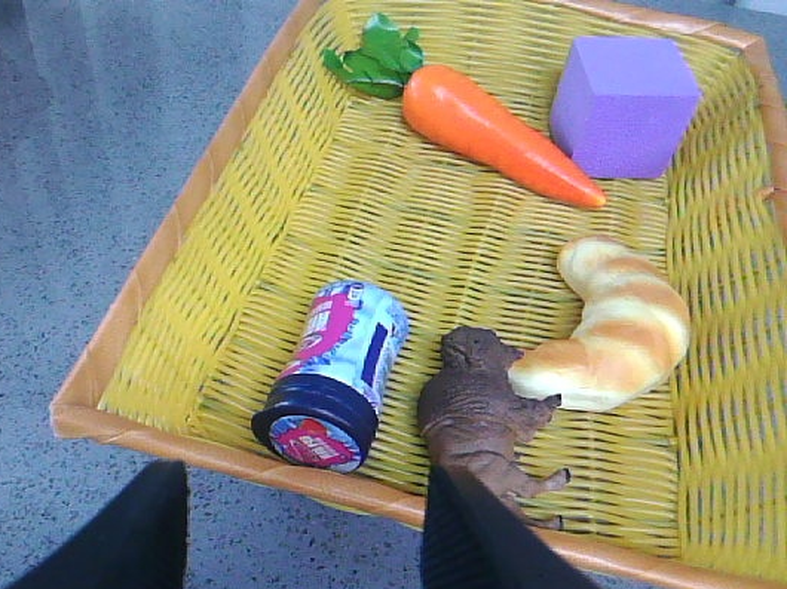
Q1. Which lies at the greater depth: the croissant or the purple cube?
A1. The purple cube, it's more distant.

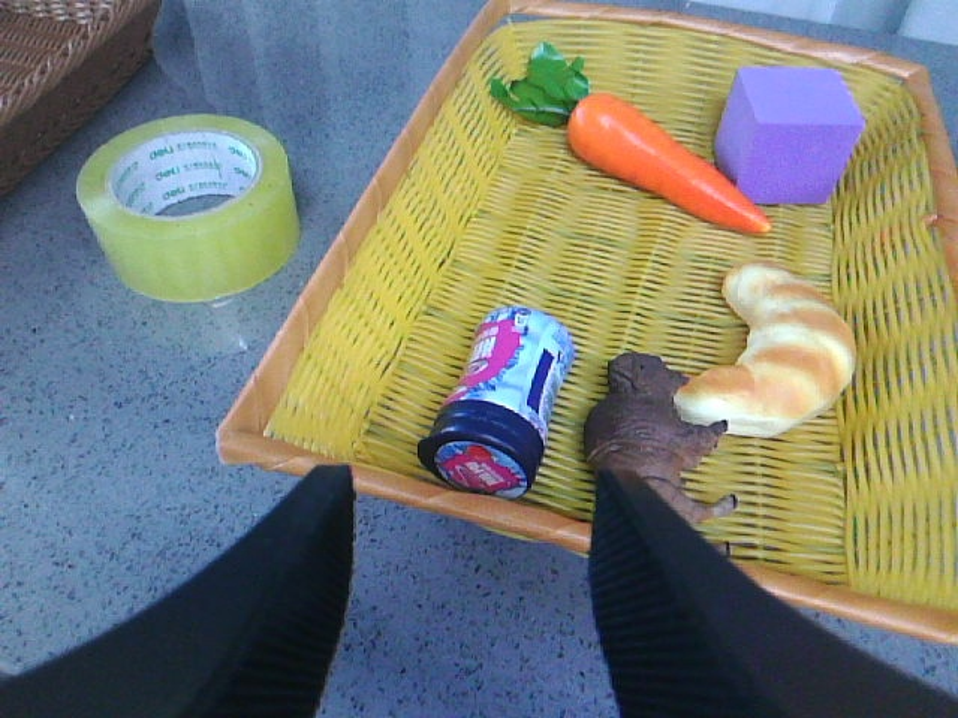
Q2. Which lies at the greater depth: the yellow basket at <481, 216> or the croissant?
A2. The yellow basket, it's more distant.

